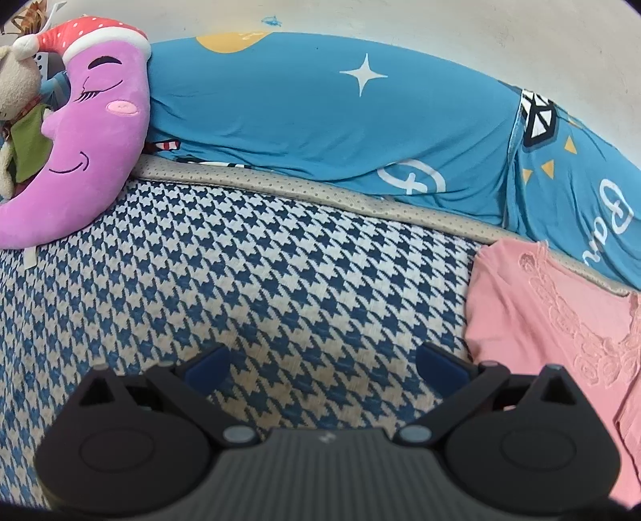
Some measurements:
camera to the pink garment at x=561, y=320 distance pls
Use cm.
23 cm
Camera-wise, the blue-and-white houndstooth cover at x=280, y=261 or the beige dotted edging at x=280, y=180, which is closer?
the blue-and-white houndstooth cover
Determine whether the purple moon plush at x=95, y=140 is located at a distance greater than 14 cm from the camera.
yes
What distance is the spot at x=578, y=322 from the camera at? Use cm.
23 cm
